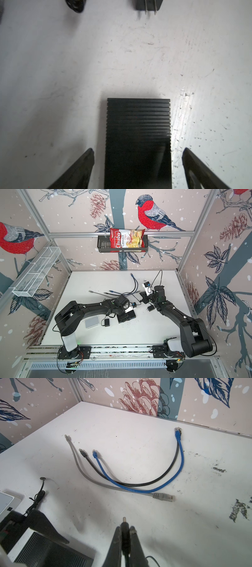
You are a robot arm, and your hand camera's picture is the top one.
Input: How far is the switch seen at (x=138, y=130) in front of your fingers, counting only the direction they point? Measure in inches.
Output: Approximately 0.7 inches
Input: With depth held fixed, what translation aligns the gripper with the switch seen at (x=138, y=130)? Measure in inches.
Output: Right by 0.1 inches, up by 0.3 inches
